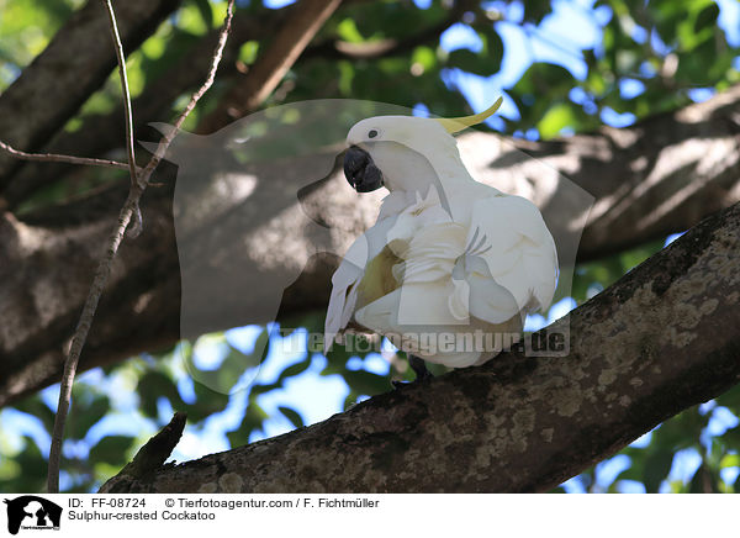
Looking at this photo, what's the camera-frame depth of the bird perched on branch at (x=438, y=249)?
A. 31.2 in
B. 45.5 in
B
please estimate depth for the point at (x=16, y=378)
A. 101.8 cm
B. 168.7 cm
B
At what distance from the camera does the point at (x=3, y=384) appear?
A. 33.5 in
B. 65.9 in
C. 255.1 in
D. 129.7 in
B
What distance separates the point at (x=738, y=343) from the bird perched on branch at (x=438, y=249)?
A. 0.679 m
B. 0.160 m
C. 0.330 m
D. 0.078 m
C
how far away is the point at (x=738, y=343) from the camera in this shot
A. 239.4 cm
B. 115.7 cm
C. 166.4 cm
B
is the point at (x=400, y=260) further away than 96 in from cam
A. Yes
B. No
B
